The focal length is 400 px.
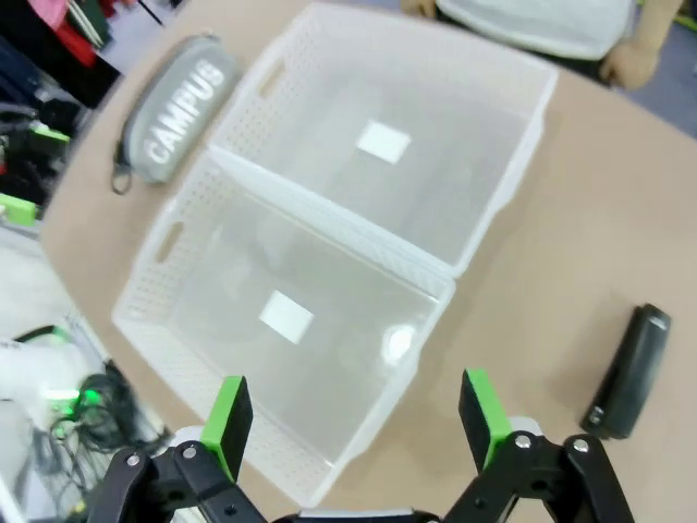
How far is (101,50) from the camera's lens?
1223 mm

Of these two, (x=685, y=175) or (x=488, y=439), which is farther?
(x=685, y=175)

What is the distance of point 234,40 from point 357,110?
27.6 centimetres

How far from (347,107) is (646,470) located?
48.5cm

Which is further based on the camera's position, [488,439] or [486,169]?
[486,169]

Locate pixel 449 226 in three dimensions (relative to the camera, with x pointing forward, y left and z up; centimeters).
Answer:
(35.9, -8.9, 4.0)

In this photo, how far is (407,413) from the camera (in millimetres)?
334

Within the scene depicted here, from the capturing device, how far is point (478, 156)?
0.366 m

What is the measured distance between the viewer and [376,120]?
0.410 m

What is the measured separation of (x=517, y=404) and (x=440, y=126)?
0.918 ft

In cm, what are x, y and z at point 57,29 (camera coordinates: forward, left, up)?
(97.6, 111.1, 89.8)

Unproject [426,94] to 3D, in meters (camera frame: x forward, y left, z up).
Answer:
(0.399, -0.080, 0.191)

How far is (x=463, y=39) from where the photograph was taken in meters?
0.319

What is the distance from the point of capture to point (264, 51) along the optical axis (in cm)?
49.5

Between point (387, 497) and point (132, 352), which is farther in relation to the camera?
point (132, 352)

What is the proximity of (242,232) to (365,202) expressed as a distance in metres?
0.142

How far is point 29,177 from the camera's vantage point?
6.417ft

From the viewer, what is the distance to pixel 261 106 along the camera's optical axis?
1.343ft

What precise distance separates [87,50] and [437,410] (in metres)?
1.728

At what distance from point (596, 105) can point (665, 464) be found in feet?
1.197

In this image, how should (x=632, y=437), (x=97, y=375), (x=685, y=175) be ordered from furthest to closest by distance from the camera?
(x=97, y=375)
(x=685, y=175)
(x=632, y=437)

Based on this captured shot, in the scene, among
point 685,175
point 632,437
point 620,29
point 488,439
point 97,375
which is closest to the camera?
point 488,439

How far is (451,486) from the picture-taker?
1.002 ft
